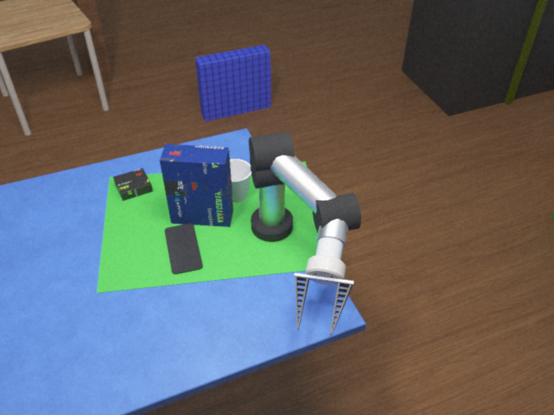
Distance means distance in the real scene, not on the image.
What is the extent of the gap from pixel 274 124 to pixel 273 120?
0.035 m

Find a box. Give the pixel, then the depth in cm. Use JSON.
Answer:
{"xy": [198, 184], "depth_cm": 138.1}

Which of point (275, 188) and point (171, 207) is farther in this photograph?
point (171, 207)

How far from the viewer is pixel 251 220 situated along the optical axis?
1.451 m

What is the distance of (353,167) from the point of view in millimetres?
2623

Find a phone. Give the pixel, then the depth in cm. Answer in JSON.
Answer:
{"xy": [183, 249], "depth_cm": 141.4}

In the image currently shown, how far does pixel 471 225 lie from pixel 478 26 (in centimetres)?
93.0

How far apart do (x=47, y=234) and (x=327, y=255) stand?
0.727m

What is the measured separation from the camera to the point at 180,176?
1367 mm

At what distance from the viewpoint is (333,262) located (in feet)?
3.851

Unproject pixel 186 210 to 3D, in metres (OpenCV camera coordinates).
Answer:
(-0.224, 0.007, 1.445)

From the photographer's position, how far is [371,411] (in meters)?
1.791

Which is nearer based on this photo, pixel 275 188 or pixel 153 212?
pixel 275 188

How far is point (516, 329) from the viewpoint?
2.000 metres

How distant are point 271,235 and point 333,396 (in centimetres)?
70.2

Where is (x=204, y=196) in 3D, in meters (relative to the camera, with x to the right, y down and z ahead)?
(-0.177, -0.027, 1.406)

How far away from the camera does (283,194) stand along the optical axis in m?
1.373

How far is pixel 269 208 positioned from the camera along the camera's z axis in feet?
4.544

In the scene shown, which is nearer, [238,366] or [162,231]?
[238,366]
